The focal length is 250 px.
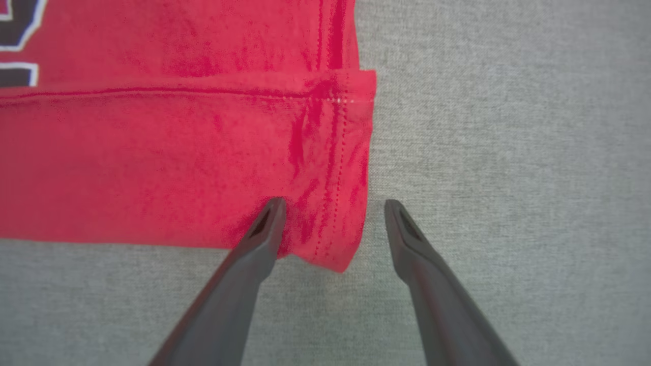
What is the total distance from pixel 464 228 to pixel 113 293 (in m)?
0.164

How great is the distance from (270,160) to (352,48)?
2.41 inches

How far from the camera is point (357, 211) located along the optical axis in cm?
10.9

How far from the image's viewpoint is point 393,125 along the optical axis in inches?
4.48

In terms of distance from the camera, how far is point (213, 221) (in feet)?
0.354

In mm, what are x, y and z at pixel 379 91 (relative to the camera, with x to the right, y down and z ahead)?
(25, -42, 114)

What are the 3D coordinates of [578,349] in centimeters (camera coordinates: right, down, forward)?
(13.5, 8.9, 12.3)

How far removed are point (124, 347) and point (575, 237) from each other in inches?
8.84

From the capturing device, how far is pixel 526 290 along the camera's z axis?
11.9 centimetres

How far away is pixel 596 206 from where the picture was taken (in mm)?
121

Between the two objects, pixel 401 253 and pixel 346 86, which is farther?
pixel 346 86

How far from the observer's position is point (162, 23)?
0.349 ft

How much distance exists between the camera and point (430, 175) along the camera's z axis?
0.377 ft

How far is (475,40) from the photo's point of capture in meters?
0.118

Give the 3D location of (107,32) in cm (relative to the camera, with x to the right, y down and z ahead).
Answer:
(-9.6, -6.6, 10.5)

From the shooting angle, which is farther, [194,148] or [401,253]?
[194,148]

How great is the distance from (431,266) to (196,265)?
0.097 meters

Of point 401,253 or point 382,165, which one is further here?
point 382,165

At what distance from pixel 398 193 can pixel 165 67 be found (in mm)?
117

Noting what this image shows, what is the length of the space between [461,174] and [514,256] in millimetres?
49

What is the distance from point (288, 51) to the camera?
0.108m
